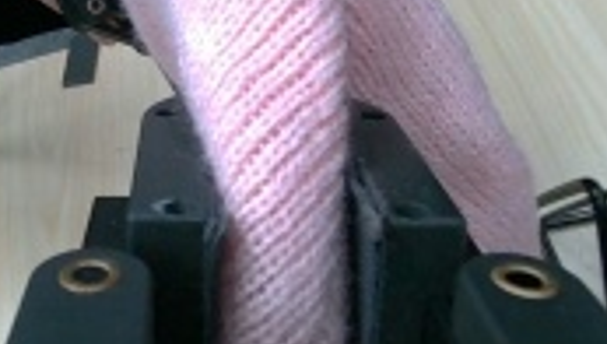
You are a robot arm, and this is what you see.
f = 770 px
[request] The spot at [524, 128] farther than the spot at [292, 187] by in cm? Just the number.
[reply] 31.5
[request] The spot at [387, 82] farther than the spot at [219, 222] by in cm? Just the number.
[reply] 4.8
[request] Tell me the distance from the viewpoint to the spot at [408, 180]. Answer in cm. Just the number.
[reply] 8.7
